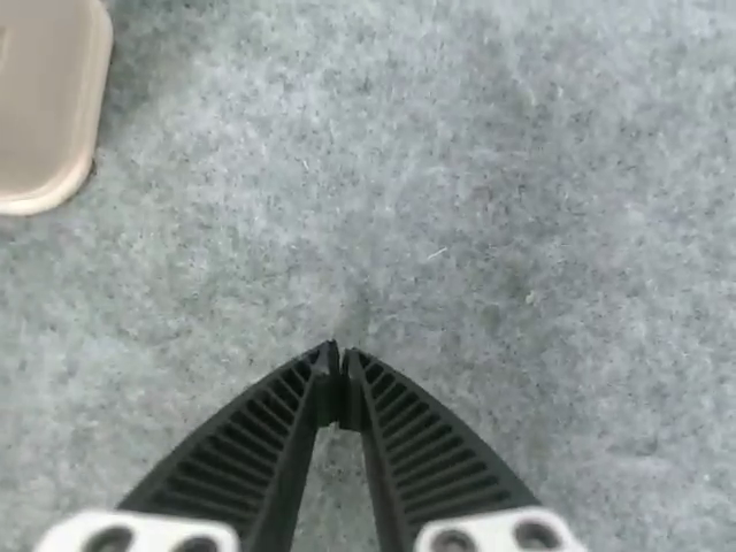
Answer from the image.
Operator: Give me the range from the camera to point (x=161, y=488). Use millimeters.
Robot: 80 millimeters
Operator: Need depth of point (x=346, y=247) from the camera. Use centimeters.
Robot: 15.6 centimeters
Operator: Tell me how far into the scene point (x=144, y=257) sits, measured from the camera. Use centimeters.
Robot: 14.7 centimeters
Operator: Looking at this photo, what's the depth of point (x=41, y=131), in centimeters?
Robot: 13.4 centimeters
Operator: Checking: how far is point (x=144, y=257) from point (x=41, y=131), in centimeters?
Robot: 4.0 centimeters
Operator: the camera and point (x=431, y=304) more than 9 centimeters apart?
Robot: yes
